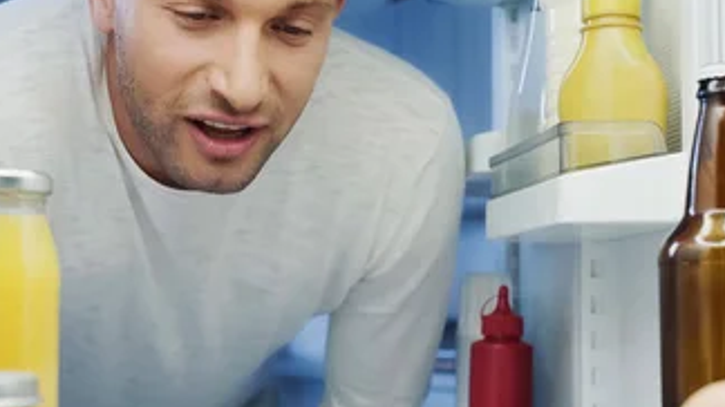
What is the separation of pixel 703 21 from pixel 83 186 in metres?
0.86

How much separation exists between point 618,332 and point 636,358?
0.08 meters

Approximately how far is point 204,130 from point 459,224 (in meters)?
0.46

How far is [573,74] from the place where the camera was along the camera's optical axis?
1.14m

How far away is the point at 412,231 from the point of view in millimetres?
1660

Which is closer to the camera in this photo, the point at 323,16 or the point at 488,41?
the point at 323,16

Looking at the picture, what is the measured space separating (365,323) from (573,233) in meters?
0.51

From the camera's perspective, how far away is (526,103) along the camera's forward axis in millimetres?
1413

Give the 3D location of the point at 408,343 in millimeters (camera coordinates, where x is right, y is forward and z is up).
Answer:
(64, 1747, -194)

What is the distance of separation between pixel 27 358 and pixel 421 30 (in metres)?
1.36

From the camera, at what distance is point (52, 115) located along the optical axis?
5.10ft

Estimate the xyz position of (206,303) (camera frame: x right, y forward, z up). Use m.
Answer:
(-0.21, 1.67, -0.13)

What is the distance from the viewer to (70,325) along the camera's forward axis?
5.45 feet

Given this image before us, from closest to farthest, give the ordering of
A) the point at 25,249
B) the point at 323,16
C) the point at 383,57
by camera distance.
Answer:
the point at 25,249 < the point at 323,16 < the point at 383,57

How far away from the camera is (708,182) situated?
0.77 metres

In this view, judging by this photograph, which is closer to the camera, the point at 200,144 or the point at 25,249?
the point at 25,249

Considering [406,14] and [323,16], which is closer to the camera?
[323,16]

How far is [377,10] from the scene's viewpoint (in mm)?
2040

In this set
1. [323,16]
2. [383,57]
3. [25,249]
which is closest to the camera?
[25,249]

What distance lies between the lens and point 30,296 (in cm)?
76

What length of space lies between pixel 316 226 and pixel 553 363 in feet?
1.18

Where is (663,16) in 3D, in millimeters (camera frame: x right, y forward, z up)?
(285, 1206, 177)

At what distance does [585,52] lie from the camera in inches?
45.1
